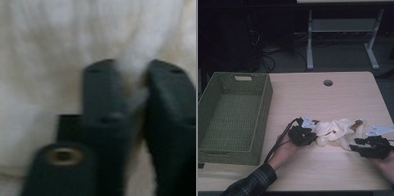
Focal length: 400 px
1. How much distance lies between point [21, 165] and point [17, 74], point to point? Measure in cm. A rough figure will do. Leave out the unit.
2
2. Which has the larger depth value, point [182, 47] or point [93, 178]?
point [182, 47]
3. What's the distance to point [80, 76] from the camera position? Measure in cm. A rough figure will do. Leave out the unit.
10
